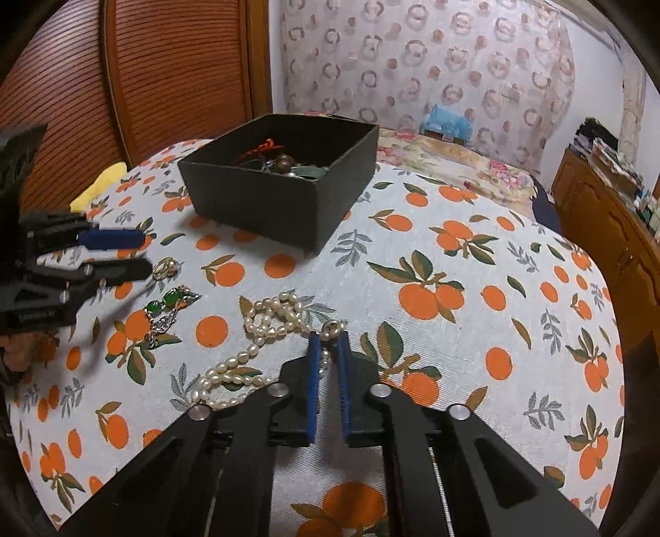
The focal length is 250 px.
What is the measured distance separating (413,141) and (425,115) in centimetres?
80.5

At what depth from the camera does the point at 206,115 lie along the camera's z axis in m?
0.87

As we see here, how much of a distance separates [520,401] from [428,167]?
1000 millimetres

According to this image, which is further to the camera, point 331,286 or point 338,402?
point 331,286

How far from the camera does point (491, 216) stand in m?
0.20

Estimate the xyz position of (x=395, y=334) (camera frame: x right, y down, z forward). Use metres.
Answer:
(0.036, 0.031, 0.134)

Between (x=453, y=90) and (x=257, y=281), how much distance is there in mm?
2021

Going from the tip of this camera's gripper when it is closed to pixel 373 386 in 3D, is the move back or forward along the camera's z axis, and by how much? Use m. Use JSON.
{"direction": "back", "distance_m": 0.050}

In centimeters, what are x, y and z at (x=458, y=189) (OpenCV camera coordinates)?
(13.4, -9.2, 22.7)

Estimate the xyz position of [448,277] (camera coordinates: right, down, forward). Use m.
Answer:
(0.081, -0.001, 0.159)

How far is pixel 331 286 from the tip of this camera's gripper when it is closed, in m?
0.04

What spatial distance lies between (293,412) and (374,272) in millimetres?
108

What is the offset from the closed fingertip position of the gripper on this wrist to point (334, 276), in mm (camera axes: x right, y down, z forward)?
(2, -38, 31)

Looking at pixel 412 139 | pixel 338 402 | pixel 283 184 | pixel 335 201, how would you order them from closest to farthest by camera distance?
pixel 338 402
pixel 283 184
pixel 335 201
pixel 412 139

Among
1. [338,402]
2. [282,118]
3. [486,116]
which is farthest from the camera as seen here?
[486,116]

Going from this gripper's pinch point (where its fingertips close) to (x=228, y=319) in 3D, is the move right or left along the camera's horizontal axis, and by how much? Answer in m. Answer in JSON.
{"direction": "left", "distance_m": 0.060}

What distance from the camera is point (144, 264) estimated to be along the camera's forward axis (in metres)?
0.14

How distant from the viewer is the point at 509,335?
0.424 ft

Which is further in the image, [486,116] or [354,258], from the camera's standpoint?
[486,116]

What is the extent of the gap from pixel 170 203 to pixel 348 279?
207mm

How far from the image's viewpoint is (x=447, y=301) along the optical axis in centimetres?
14.7

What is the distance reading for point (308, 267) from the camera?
16.5cm

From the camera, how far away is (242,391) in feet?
0.37

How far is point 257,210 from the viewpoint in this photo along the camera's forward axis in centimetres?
16.5

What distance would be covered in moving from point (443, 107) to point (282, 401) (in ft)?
6.85

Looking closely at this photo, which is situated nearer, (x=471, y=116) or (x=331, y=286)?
(x=331, y=286)

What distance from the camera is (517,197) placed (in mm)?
820
